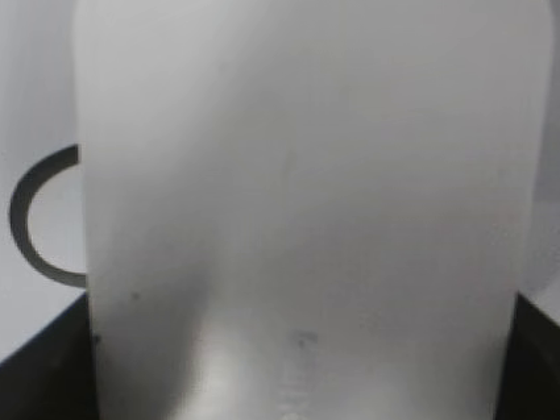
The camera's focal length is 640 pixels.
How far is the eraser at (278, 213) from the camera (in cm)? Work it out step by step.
Real span: about 5.9 cm
Opposite edges: (84, 213), (529, 213)
Span in the image = 529 - 84 = 445 px
Distance from the camera = focal length * real span / span in the image = 640 * 5.9 / 445 = 8.5 cm
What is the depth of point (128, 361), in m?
0.093
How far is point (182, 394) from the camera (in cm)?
9.4
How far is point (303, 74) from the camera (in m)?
0.080
